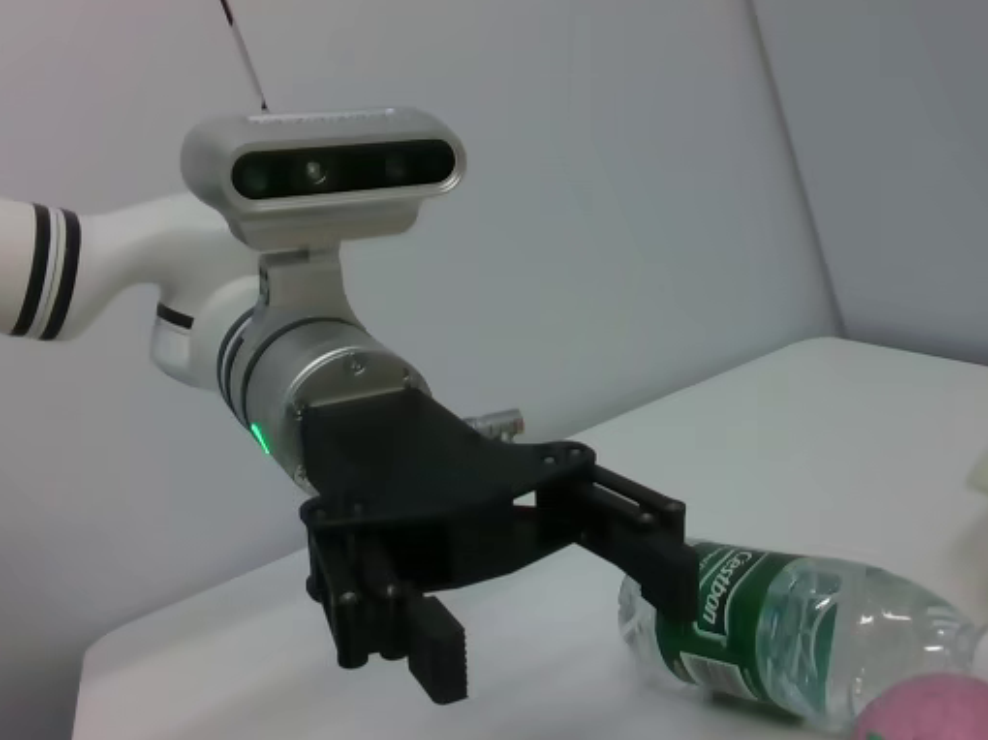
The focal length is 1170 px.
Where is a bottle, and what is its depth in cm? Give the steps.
Location: (801, 636)
Endpoints: (822, 727), (858, 564)
Size in pixels = sqrt((858 - 822)^2 + (727 - 564)^2) = 167 px
True size ≈ 6.1 cm
Depth = focal length * true size / size in pixels = 1170 * 6.1 / 167 = 42.7 cm
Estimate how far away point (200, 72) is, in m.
0.786
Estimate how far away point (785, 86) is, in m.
0.895
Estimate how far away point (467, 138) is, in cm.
85.8
